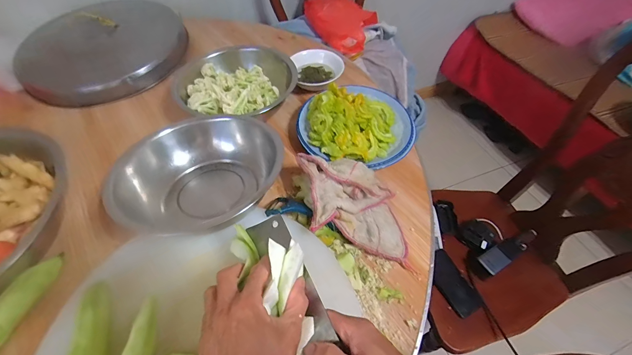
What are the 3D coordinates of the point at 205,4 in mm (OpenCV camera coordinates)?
(-387, -612, 995)

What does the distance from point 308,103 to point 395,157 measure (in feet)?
0.731

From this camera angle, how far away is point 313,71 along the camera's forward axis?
0.738m

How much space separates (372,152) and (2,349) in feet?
2.088

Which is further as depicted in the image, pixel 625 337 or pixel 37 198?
pixel 625 337

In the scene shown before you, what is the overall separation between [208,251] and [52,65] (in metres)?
0.654

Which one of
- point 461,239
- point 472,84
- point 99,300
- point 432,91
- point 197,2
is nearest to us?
point 99,300

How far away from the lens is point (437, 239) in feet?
2.613

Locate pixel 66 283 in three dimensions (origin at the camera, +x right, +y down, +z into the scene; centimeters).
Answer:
(-38.7, 16.3, 44.4)

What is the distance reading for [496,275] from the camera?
713mm

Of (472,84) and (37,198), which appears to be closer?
(37,198)

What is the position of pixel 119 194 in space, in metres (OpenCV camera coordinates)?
(-0.297, 0.025, 0.432)

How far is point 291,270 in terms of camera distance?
318mm

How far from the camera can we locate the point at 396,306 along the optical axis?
16.73 inches

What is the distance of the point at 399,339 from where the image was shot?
40.1cm

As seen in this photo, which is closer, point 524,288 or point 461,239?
point 524,288

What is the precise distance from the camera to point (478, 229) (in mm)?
787

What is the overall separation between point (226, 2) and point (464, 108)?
1.262 metres

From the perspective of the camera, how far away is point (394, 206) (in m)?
0.522

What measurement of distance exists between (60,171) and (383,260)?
1.837 ft

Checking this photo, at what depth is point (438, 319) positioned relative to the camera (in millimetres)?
679

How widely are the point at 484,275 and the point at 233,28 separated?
40.09 inches

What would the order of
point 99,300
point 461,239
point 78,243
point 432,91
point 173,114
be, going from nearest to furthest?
point 99,300 < point 78,243 < point 173,114 < point 461,239 < point 432,91
